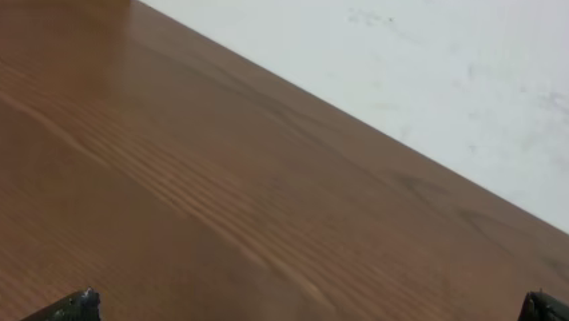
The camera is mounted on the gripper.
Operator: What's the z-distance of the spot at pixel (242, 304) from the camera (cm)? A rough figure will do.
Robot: 31cm
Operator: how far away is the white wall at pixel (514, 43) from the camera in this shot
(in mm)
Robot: 516mm
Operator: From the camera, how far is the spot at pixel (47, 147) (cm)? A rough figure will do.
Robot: 37cm
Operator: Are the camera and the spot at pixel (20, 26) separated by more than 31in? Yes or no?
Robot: no
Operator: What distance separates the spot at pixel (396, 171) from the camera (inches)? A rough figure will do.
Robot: 22in
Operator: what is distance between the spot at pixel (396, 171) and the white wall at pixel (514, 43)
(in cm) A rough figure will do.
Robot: 21cm
